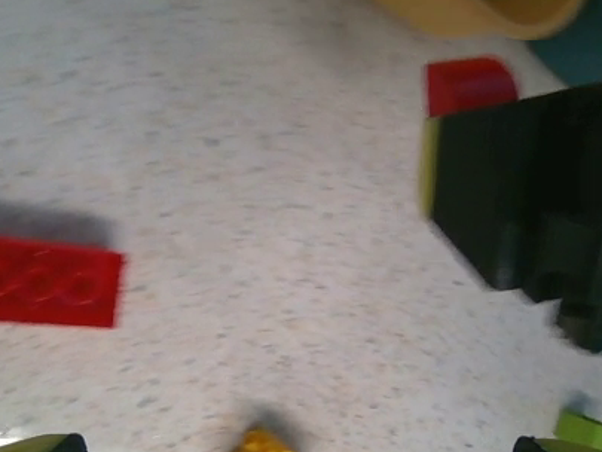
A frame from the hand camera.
camera depth of the point at (x=147, y=254) (centimeters)	26
range to the point at (x=205, y=283) (centimeters)	27
the point at (x=23, y=333) / the point at (x=205, y=283) distance (centimeters)	8
est. distance the point at (x=489, y=113) to the point at (x=158, y=73) (centimeters)	15
the point at (x=158, y=73) depth estimate (centimeters)	26
depth to the point at (x=28, y=185) (centimeters)	23
